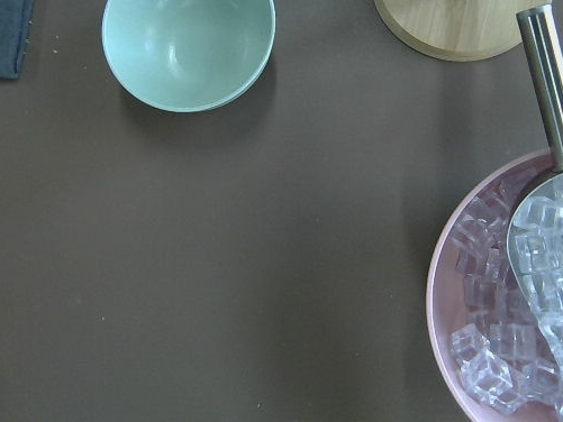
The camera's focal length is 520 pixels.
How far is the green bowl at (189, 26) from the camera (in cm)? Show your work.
Real size ≈ 13.3 cm
Edges: (102, 26), (274, 26)
Size in the image = 274 - 102 = 172 px
Depth = focal length · real size / size in the image = 520 · 13.3 / 172 = 40.2 cm
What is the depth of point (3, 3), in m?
0.462
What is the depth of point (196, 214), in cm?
43.2
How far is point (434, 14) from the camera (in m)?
0.421
